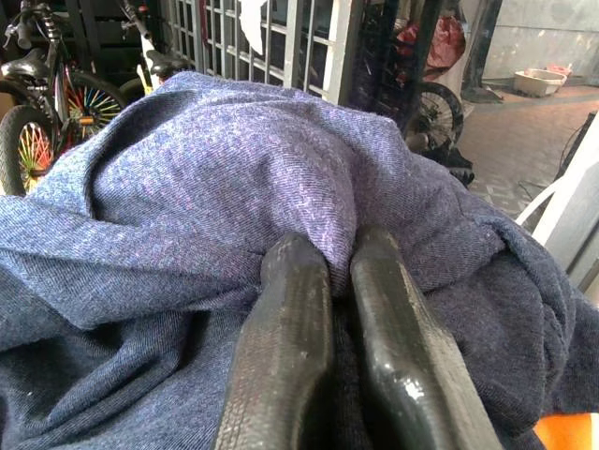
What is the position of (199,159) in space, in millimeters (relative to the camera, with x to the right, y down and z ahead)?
(-24, -14, 92)

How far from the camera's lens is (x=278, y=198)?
0.09 meters

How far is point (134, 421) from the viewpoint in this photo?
0.296ft

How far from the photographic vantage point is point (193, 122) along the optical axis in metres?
0.10

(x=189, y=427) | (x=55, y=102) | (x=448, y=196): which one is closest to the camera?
(x=189, y=427)

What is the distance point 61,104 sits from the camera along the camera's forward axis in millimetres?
1264

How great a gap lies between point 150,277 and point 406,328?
61 millimetres

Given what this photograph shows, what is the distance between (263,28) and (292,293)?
1.23 metres

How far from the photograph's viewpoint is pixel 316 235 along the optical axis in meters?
0.09

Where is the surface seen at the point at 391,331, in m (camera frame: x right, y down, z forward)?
(0.015, 0.018, 0.060)

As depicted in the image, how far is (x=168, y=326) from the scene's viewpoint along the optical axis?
0.10m

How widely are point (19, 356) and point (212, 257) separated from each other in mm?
62

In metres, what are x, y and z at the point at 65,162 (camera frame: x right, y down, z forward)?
(-0.067, -0.016, 0.109)

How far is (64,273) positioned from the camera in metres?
0.09

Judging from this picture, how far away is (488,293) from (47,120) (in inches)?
55.62

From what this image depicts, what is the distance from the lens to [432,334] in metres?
0.06

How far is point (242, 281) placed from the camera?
9.2 cm

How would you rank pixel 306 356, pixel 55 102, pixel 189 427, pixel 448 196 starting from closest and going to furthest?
pixel 306 356 < pixel 189 427 < pixel 448 196 < pixel 55 102

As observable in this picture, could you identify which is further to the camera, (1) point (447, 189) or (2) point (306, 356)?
(1) point (447, 189)

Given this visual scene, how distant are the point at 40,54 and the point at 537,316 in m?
1.51

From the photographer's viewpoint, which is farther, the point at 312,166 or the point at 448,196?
the point at 448,196

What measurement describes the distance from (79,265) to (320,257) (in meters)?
0.06

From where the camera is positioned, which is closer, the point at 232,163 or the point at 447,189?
the point at 232,163
